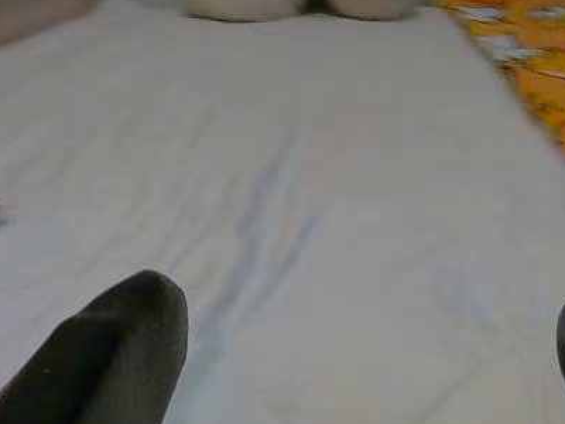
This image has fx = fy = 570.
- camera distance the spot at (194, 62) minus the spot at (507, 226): 45cm
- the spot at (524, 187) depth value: 49cm
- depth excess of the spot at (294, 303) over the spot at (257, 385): 6cm
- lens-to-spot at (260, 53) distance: 92cm
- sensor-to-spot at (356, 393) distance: 30cm
